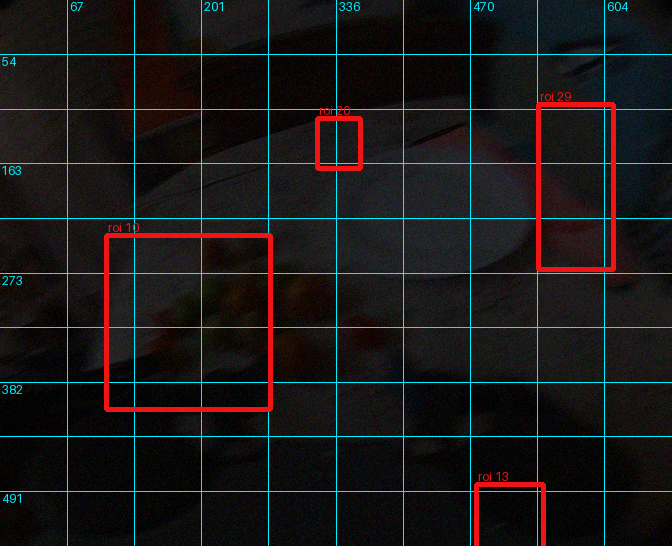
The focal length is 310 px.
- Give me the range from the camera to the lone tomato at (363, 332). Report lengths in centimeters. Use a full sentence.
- The photo places the lone tomato at (363, 332) at a depth of 19.6 cm.
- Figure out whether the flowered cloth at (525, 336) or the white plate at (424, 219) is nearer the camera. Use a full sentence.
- Between the white plate at (424, 219) and the flowered cloth at (525, 336), the one closer to the camera is the flowered cloth.
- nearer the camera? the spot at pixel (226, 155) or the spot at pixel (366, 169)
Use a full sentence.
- Of the spot at pixel (226, 155) and the spot at pixel (366, 169), the shallower in depth is the spot at pixel (366, 169).
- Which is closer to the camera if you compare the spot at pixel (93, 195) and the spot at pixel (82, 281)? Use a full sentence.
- In the depth comparison of the spot at pixel (93, 195) and the spot at pixel (82, 281), the closer one is the spot at pixel (93, 195).
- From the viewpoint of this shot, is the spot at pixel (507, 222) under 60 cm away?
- yes
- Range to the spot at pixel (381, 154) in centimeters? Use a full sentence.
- The spot at pixel (381, 154) appears at a camera distance of 34.0 cm.
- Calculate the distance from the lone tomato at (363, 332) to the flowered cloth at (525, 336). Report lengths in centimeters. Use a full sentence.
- Measured point to point, the lone tomato at (363, 332) and the flowered cloth at (525, 336) are 11.4 cm apart.
